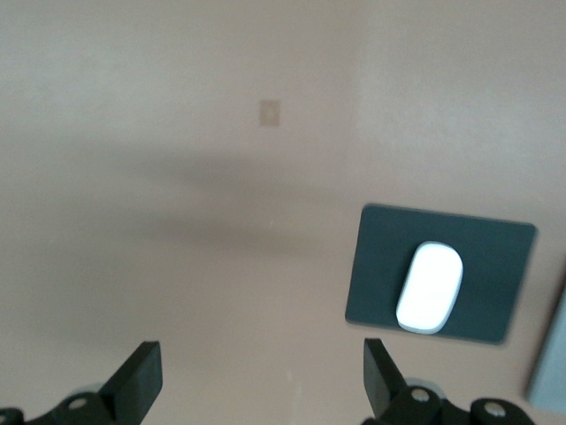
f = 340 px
(1) How much does the wrist need to advance for the fingertips to be even with the mouse?
a) 14.1 centimeters
b) 24.2 centimeters
Solution: b) 24.2 centimeters
(2) Would you need to slide right to line up with the mouse?
a) Yes
b) No
Solution: a) Yes
